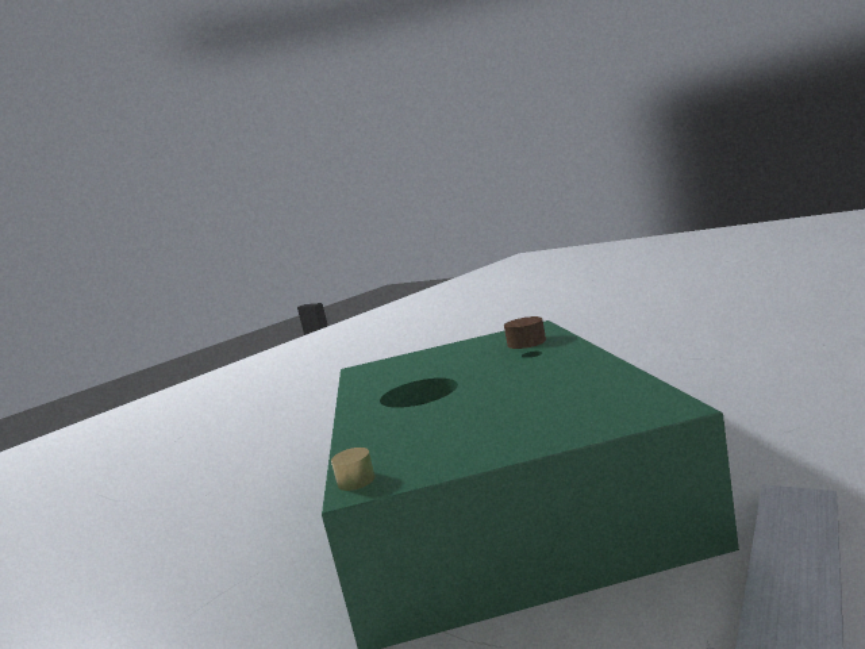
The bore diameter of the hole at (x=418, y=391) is 4.3 cm.
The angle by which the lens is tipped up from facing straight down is 79°.
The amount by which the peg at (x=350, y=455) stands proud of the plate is 1.0 cm.
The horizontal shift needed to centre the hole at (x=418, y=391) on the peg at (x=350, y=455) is 9.6 cm.
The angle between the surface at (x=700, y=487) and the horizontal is 90°.
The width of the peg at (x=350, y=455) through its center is 1.4 cm.
